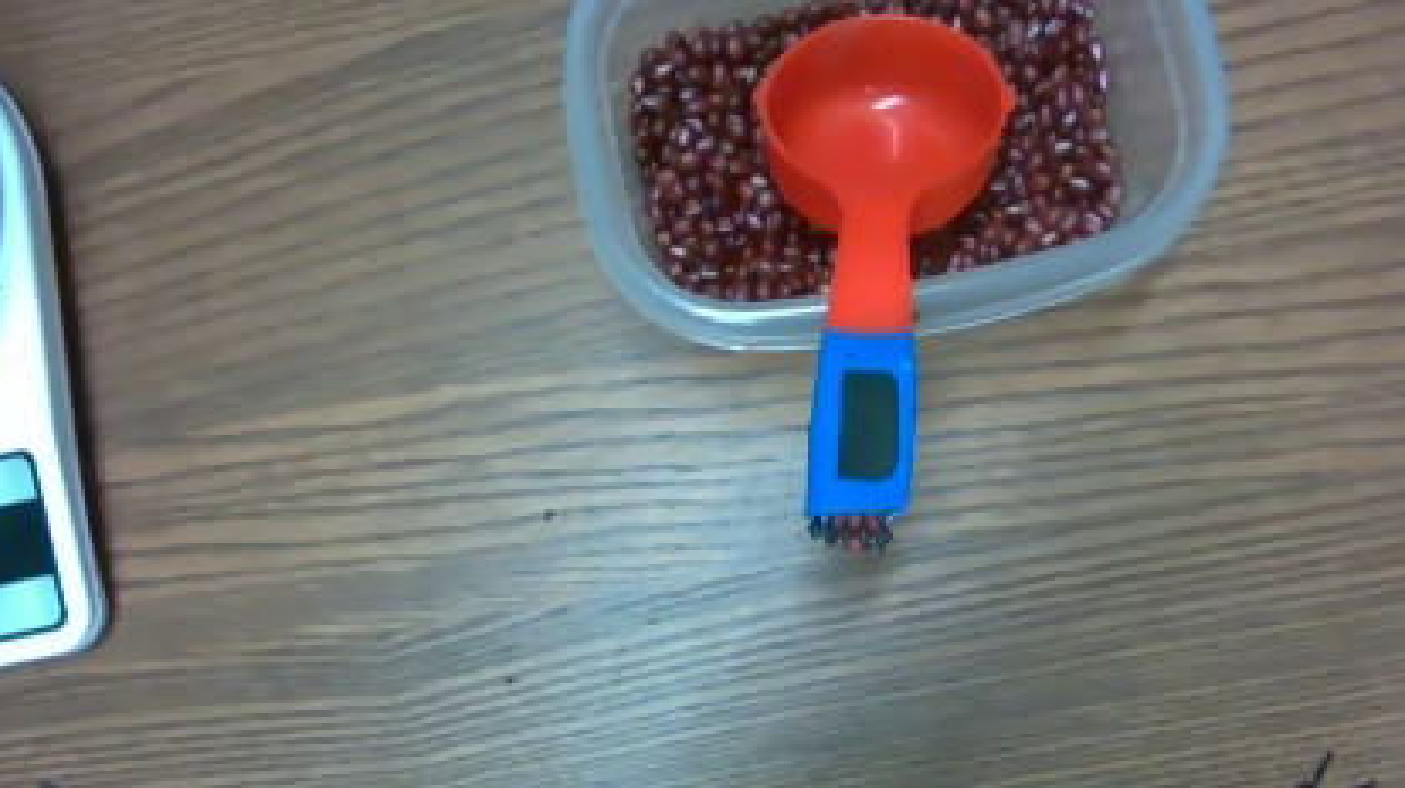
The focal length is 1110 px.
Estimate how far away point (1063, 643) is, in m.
0.324
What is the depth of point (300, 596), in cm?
34.2
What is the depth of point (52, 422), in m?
0.333
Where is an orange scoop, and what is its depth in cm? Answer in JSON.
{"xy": [884, 96], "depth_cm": 31.7}
